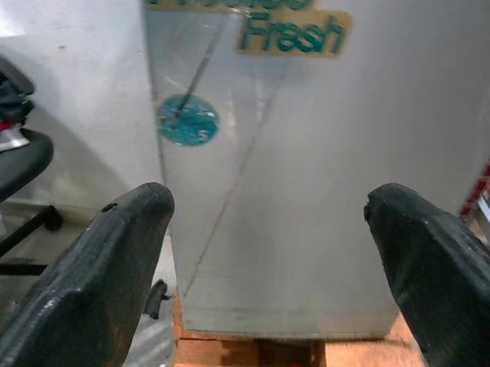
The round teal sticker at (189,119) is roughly 7.2 centimeters across.
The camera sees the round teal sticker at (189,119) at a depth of 36.8 centimeters.
